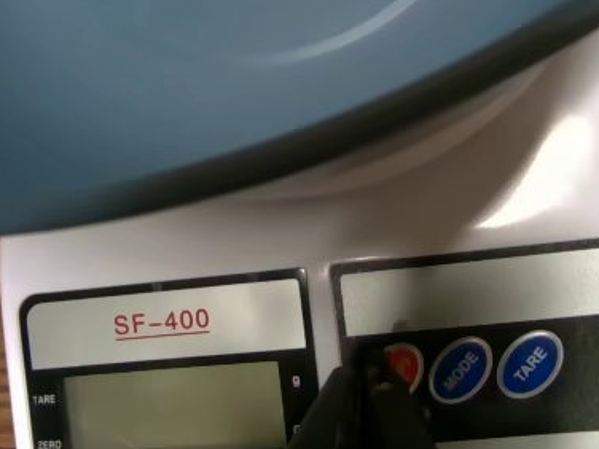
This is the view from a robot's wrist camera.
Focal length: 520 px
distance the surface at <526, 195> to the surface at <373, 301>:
4 centimeters
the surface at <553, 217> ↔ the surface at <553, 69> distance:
3 centimeters
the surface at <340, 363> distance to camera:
11 centimeters
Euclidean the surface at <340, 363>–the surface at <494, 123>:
6 centimeters
